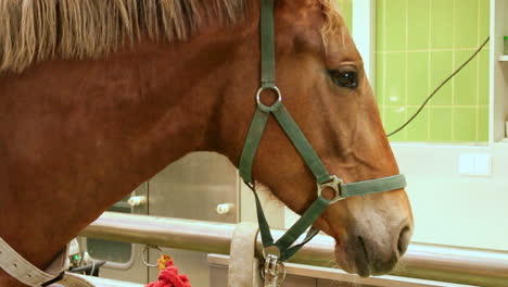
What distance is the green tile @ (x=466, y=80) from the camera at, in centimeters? 361.8 centimeters
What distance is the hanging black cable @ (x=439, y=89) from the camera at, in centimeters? 367.1 centimeters
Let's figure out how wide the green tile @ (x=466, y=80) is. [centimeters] 9.0 centimeters
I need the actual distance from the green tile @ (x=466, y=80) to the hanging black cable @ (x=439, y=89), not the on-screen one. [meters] 0.110 meters
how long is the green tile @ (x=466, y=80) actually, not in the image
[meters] 0.201 meters
